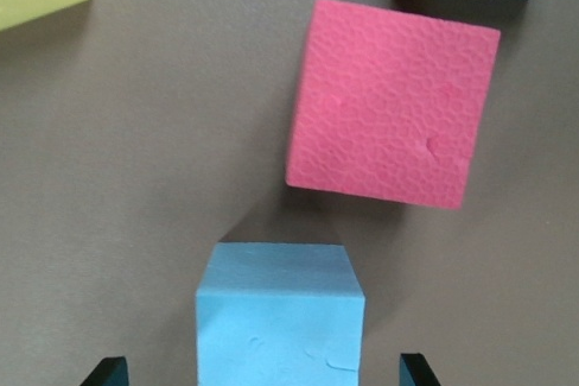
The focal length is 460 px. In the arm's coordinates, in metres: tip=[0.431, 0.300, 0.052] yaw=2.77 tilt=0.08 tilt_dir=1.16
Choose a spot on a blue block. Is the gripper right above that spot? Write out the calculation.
Blue block: pixel (279, 342)
Where the gripper would land: (264, 362)
Gap right in the image ≈ 0.006 m
Gap up in the image ≈ 0.008 m
Image right, in the arm's axes = (cos(yaw), sin(yaw)) = (cos(2.77), sin(2.77)) = (-0.932, 0.363)
Image up, in the arm's axes = (-sin(yaw), cos(yaw)) = (-0.363, -0.932)
Move = gap right × image right + gap up × image up = 0.006 × (-0.932, 0.363) + 0.008 × (-0.363, -0.932) = (-0.008, -0.005) m
New position = tip + move = (0.431, 0.300) + (-0.008, -0.005) = (0.423, 0.295) m
Distance to move = √((-0.008)² + (-0.005)²) = 0.009 m
Lined up (within 0.02 m)? 0.009 < 0.02, so yes
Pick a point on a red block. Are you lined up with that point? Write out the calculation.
Red block: pixel (393, 102)
Where the gripper would land: (264, 362)
Gap right in the image ≈ 0.043 m
Gap up in the image ≈ 0.090 m
Image right, in the arm's axes = (cos(yaw), sin(yaw)) = (cos(2.77), sin(2.77)) = (-0.932, 0.363)
Image up, in the arm's axes = (-sin(yaw), cos(yaw)) = (-0.363, -0.932)
Move = gap right × image right + gap up × image up = 0.043 × (-0.932, 0.363) + 0.090 × (-0.363, -0.932) = (-0.073, -0.068) m
New position = tip + move = (0.431, 0.300) + (-0.073, -0.068) = (0.358, 0.232) m
Distance to move = √((-0.073)² + (-0.068)²) = 0.100 m
Lined up (within 0.02 m)? 0.100 ≥ 0.02, so no
